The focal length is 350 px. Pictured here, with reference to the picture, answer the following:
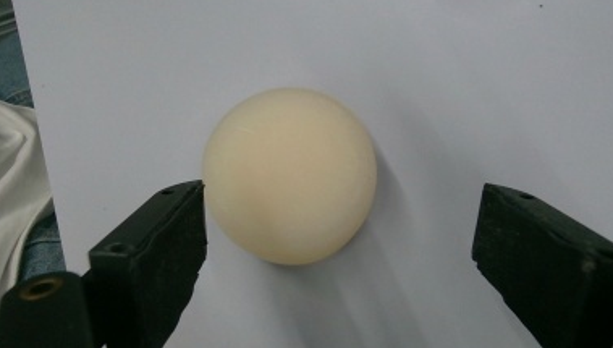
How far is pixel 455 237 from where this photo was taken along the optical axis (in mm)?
143

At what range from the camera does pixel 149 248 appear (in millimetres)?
64

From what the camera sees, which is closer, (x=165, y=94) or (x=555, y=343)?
(x=555, y=343)

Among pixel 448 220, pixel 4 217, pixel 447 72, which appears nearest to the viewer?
pixel 448 220

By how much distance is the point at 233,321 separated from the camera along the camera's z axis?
0.454 ft

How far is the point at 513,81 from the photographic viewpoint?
0.164 metres

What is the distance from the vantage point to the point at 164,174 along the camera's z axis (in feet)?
0.530

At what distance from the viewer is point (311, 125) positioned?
125mm

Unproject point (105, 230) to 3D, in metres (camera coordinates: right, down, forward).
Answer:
(-0.089, 0.025, 0.154)

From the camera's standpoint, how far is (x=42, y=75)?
0.185m

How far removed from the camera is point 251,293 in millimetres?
142

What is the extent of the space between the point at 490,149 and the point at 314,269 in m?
0.093

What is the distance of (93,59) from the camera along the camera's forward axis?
186mm

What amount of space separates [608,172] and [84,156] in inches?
9.23

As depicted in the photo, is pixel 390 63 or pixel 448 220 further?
pixel 390 63

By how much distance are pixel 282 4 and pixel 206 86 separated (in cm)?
6.2

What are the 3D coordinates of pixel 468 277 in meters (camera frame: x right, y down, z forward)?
(0.063, 0.041, 0.137)

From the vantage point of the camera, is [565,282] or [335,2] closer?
[565,282]

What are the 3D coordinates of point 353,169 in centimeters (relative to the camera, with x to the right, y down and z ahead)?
(1.7, -0.2, 12.4)

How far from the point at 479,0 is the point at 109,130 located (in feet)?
0.649

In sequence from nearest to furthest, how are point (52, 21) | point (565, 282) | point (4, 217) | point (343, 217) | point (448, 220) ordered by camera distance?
point (565, 282), point (343, 217), point (448, 220), point (52, 21), point (4, 217)

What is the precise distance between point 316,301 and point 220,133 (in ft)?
0.247

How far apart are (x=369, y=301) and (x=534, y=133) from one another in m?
0.104
